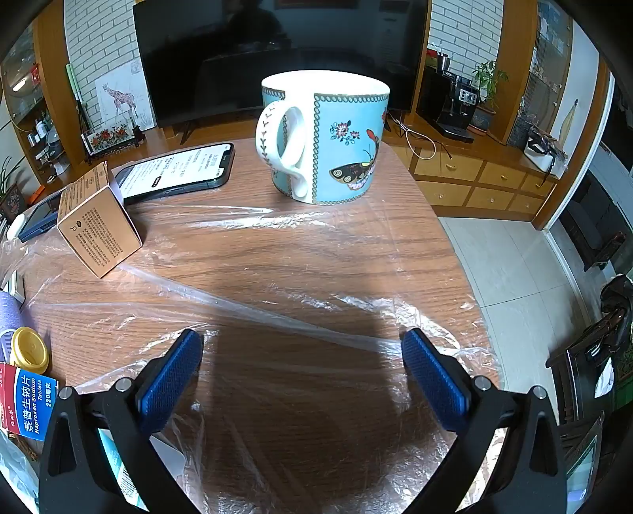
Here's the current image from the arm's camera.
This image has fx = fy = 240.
| which nearer the spot at pixel (381, 73) or the spot at pixel (116, 170) | The spot at pixel (116, 170) |
| the spot at pixel (277, 274) camera range | 13.5 centimeters |
| deeper object, the spot at pixel (405, 117) vs the spot at pixel (450, 390) | The spot at pixel (405, 117) |
| depth of the spot at pixel (471, 365) | 10.1 centimeters |
